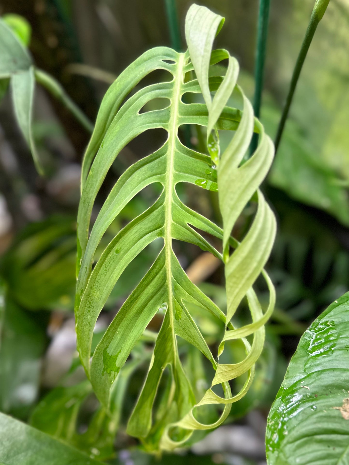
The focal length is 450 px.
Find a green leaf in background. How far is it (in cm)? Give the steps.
Pixel: (25, 108)
Endpoints: (21, 72), (39, 173)
Size in the image = sqrt((39 - 21)^2 + (173 - 72)^2) = 103 px
Real size ≈ 9.9 cm
Depth = focal length * real size / size in the image = 450 * 9.9 / 103 = 43.3 cm
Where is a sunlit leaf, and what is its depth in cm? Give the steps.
Pixel: (173, 222)
Endpoints: (160, 447), (192, 8)
Size in the image = sqrt((192 - 160)^2 + (447 - 8)^2) = 440 px
Real size ≈ 31.3 cm
Depth = focal length * real size / size in the image = 450 * 31.3 / 440 = 32.0 cm
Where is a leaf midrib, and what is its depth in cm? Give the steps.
Pixel: (171, 188)
Endpoints: (173, 362), (182, 53)
Size in the image = sqrt((182 - 173)^2 + (362 - 53)^2) = 309 px
Real size ≈ 22.1 cm
Depth = focal length * real size / size in the image = 450 * 22.1 / 309 = 32.2 cm
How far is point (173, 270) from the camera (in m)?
0.326
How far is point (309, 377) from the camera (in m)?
0.293
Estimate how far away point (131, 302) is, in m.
0.323
